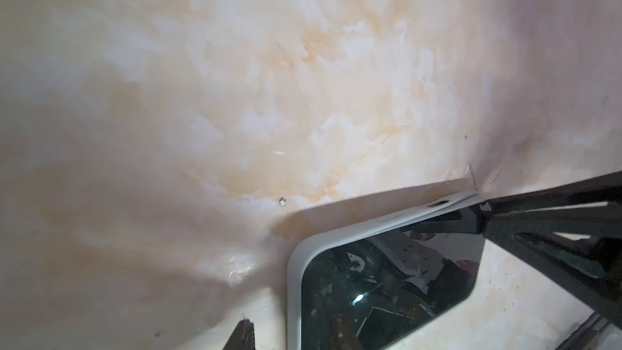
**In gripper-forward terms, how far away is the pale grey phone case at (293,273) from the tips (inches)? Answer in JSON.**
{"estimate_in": 0.8}

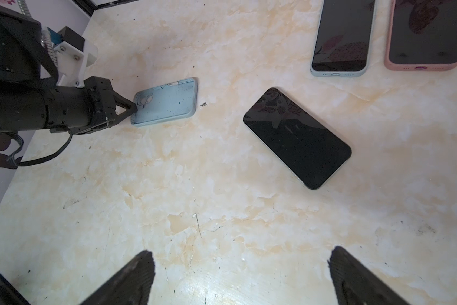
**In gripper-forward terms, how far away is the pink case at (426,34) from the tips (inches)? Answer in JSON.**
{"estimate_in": 8.0}

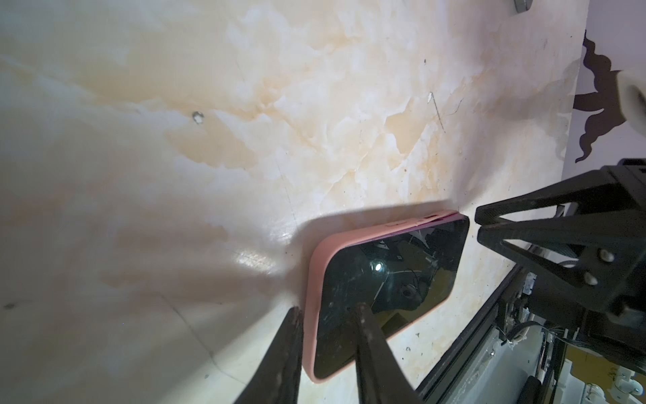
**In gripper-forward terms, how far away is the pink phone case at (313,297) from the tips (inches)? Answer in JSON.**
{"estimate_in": 0.5}

